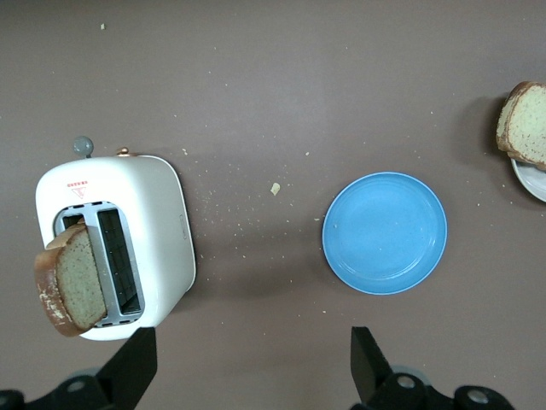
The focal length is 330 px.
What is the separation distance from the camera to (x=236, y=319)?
0.564m

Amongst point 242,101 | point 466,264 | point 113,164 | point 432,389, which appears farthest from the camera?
point 466,264

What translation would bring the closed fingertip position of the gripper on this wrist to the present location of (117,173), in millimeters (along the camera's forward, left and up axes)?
(211, 171, 102)

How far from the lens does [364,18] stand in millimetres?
498

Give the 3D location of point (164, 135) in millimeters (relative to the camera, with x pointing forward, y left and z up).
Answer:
(522, 177, 116)

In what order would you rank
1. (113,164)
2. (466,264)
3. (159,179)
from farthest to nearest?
(466,264) > (159,179) > (113,164)

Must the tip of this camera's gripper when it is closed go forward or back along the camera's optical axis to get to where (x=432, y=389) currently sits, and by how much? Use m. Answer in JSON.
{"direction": "back", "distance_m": 0.059}

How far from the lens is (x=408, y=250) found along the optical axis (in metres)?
0.540

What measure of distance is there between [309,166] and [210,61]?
0.223m

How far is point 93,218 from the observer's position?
383 millimetres

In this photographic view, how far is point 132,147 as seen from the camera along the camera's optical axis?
0.525 meters

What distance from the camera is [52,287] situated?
0.314 metres

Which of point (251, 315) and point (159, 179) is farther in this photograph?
point (251, 315)

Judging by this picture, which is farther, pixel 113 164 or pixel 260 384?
pixel 260 384

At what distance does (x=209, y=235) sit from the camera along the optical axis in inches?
21.42

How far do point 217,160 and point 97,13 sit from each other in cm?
28.4

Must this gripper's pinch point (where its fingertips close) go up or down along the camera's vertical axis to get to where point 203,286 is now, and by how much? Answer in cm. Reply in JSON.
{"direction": "down", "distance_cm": 6.9}

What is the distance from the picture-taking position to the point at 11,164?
530mm

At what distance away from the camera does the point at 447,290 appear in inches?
21.86

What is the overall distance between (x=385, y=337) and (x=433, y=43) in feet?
1.587

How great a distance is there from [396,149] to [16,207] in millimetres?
626

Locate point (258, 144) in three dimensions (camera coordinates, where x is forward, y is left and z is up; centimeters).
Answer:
(52.4, 2.9, 10.1)

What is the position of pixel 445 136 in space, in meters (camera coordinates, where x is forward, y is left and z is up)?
(0.521, -0.269, 0.115)

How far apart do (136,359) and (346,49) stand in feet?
1.670

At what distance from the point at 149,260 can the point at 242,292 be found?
0.688ft

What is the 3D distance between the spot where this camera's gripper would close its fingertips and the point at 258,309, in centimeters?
41.2
